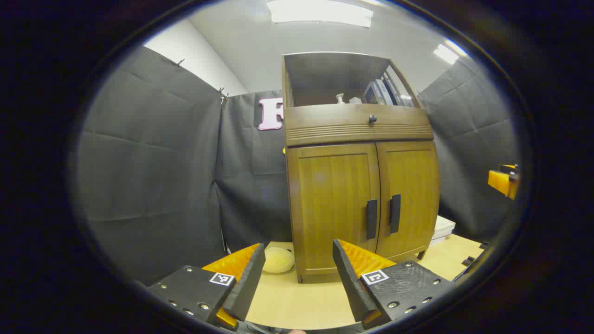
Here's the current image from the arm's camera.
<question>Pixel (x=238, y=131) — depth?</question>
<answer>108.7 cm or so.</answer>
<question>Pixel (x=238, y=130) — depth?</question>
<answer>108.9 cm or so.</answer>
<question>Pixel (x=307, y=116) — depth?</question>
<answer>38.3 cm or so.</answer>
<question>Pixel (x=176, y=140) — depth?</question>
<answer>73.7 cm or so.</answer>
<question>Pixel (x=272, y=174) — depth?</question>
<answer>102.2 cm or so.</answer>
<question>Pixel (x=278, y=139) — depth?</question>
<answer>107.1 cm or so.</answer>
